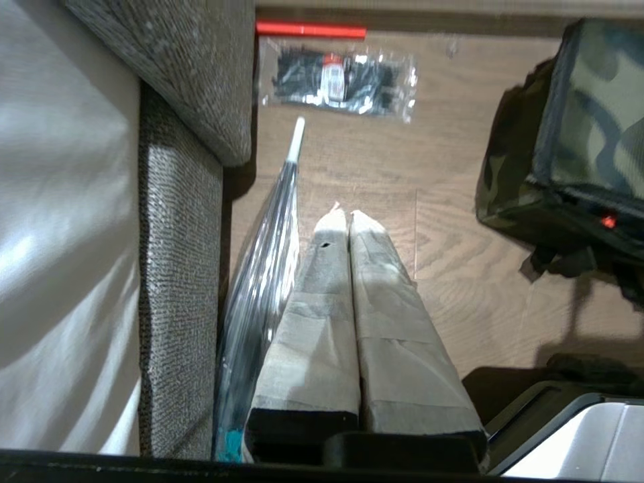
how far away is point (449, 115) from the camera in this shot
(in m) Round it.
0.65m.
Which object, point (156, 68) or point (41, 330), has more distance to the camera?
Point (156, 68).
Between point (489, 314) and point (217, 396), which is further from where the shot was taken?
Point (489, 314).
